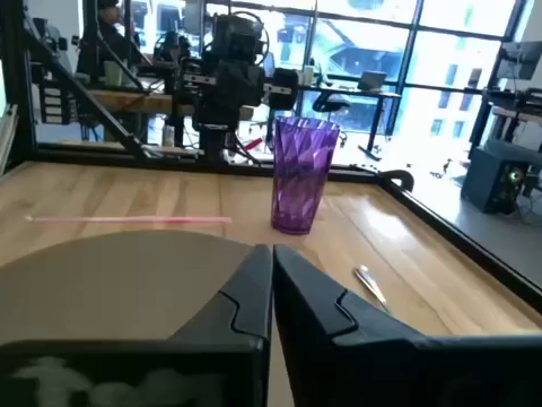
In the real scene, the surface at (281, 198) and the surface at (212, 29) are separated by 31.3 cm, point to point.
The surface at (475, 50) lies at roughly 487.0 cm from the camera.
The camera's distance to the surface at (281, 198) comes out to 52.5 cm.
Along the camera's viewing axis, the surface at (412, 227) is 62.1 cm out.
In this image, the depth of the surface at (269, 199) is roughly 65.2 cm.
